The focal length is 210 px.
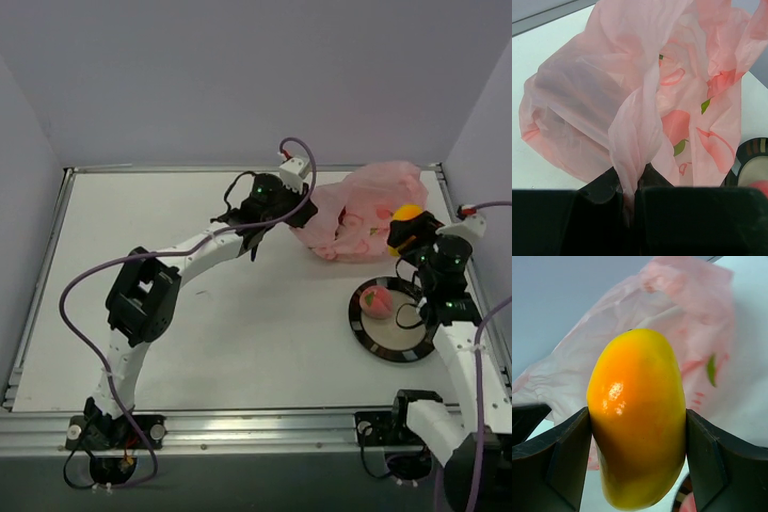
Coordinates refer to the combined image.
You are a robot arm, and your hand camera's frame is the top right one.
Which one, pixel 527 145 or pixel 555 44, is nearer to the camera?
pixel 527 145

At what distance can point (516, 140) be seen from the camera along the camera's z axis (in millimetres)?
286

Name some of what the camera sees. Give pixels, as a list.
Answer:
- thin see-through pink plastic bag (635, 96)

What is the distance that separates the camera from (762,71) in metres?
0.499

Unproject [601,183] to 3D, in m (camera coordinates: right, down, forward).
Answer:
(-0.015, 0.023, 0.084)

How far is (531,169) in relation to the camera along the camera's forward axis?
276 mm

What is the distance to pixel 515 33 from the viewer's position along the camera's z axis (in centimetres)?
35.7

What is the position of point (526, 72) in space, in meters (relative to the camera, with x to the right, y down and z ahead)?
(-0.181, -0.088, 0.332)

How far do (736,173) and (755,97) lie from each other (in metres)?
0.204

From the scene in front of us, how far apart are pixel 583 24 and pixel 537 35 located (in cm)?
9.0

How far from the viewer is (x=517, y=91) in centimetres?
31.5

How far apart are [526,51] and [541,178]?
0.217 m

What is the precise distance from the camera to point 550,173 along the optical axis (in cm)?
28.0

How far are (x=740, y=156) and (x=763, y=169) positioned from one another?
59 millimetres

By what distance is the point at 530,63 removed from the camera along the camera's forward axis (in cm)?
34.1

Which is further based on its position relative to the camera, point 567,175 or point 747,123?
point 747,123

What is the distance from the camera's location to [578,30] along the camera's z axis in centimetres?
39.6

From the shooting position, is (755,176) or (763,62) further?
(763,62)
